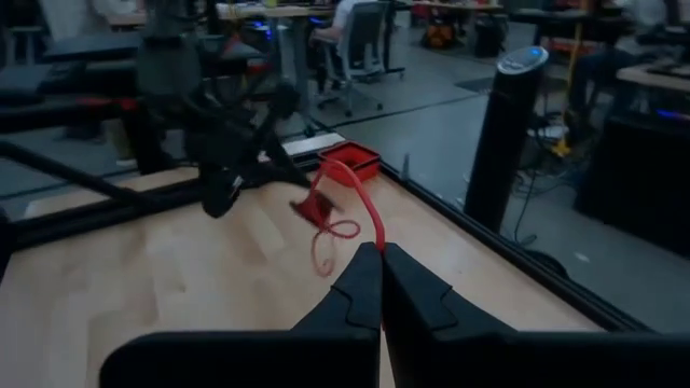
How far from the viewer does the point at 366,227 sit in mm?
670

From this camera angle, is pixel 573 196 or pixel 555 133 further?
pixel 555 133

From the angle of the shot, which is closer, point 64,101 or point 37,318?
point 37,318

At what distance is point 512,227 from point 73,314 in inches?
77.55

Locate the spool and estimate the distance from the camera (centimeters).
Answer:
(314, 207), 44.5 centimeters

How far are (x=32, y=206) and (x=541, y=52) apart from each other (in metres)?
1.30

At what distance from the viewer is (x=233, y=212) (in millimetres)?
708

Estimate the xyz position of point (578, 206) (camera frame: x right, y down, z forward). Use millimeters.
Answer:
(1367, 64, 2065)

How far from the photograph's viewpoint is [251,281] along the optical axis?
0.55 m

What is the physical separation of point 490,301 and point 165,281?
49.9 centimetres

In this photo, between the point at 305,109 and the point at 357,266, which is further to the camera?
the point at 305,109

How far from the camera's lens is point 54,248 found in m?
0.61

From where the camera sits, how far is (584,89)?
245.4 cm

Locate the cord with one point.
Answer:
(377, 226)

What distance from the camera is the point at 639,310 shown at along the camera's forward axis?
4.856 feet

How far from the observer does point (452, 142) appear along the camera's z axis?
299.0cm

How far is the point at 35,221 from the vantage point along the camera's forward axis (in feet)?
2.14

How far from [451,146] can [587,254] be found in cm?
140.1

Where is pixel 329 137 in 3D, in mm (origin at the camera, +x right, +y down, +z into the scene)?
(-55, -168, 1013)
